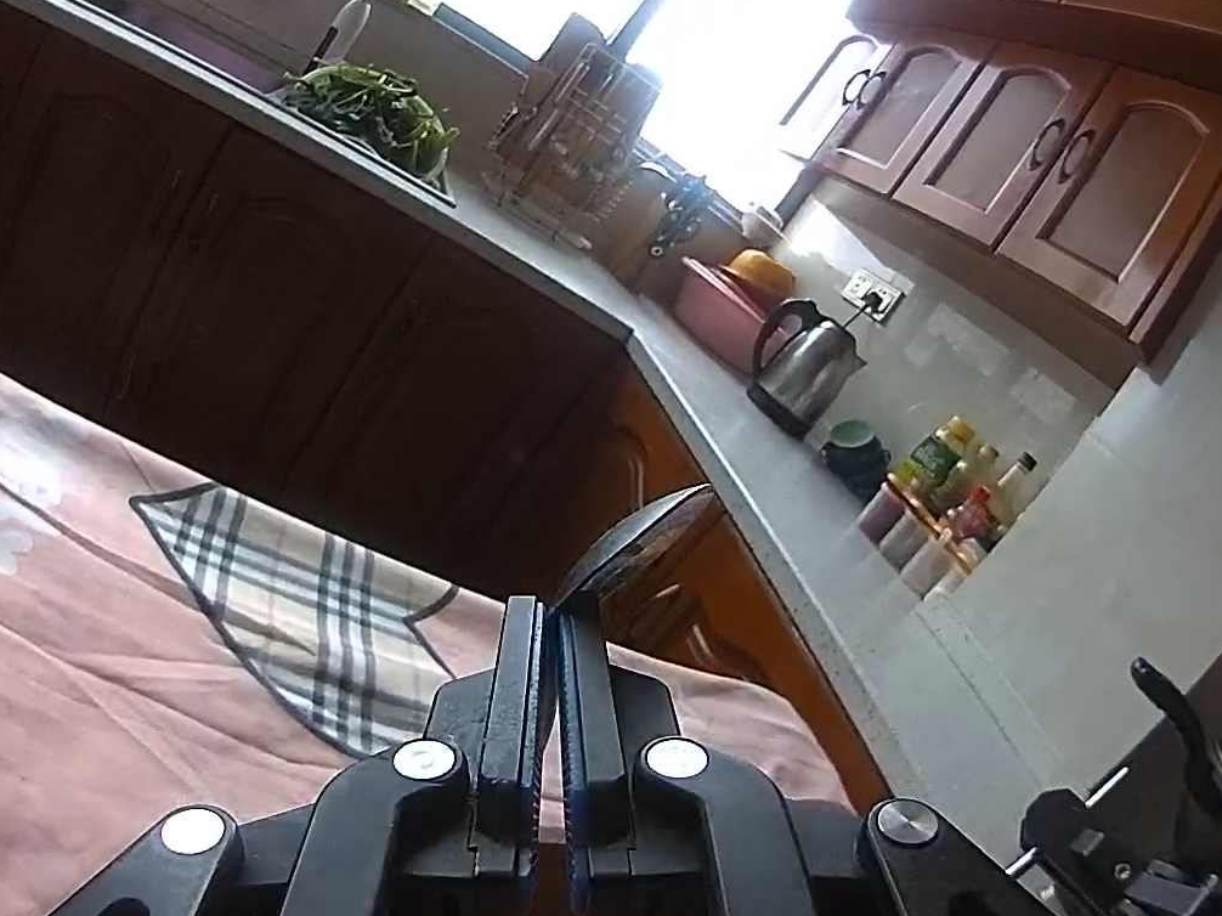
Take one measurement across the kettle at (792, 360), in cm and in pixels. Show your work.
Physical size ≈ 19.4 cm
Endpoints: (759, 332), (835, 396)
Apparent size = √((835 − 759)² + (396 − 332)²) = 99 px
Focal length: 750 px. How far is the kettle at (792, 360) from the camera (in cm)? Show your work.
Distance from the camera = focal length × physical size / apparent size = 750 × 19.4 / 99 = 147.0 cm
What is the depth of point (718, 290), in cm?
155.9
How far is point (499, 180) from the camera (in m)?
1.475
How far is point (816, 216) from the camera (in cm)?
186.7
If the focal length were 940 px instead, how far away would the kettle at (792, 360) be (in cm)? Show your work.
Distance from the camera = focal length × physical size / apparent size = 940 × 19.4 / 99 = 184.2 cm
